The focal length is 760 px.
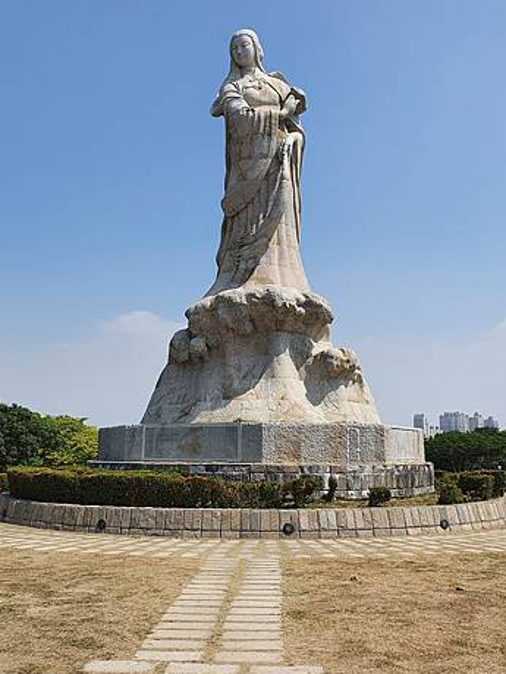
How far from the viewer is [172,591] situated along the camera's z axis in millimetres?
8372

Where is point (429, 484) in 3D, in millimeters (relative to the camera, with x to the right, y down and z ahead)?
(3942, 3292, 17169)

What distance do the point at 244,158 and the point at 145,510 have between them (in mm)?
10456

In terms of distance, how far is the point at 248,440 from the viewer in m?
15.4

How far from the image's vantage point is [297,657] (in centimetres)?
589

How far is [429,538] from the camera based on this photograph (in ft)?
42.2

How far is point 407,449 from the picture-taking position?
18.3 meters

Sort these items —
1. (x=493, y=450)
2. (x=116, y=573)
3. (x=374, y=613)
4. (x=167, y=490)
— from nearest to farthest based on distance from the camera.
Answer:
1. (x=374, y=613)
2. (x=116, y=573)
3. (x=167, y=490)
4. (x=493, y=450)

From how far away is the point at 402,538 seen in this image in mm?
12763

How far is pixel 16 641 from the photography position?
6363 millimetres

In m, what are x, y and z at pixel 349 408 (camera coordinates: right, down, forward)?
(2.33, 1.70, 18.34)

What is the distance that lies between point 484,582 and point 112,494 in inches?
277

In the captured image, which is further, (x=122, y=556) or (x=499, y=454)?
(x=499, y=454)

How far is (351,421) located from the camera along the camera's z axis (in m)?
17.9

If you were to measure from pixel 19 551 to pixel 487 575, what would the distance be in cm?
658

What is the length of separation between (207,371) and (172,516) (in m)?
5.87

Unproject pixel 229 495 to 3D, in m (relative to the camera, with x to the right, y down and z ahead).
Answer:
(-0.41, 2.75, 13.24)

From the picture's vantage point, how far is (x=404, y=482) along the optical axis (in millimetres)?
16024

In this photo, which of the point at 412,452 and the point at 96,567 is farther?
the point at 412,452

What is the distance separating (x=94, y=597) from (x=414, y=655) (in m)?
3.61

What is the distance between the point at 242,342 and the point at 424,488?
527 centimetres

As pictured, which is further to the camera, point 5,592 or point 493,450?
point 493,450

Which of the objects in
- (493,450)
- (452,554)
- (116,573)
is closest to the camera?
(116,573)
